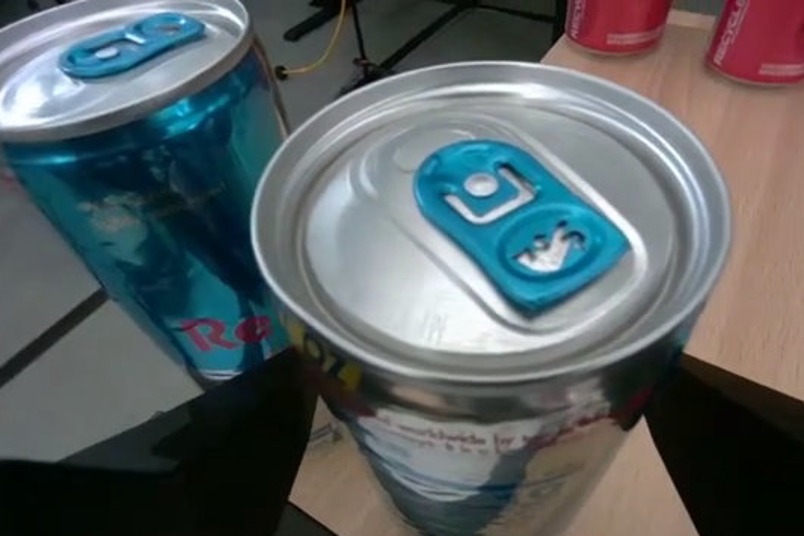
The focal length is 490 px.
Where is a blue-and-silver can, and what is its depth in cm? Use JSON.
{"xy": [113, 97], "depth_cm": 7.7}
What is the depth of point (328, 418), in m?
0.151
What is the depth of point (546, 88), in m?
0.090
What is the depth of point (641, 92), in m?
0.299
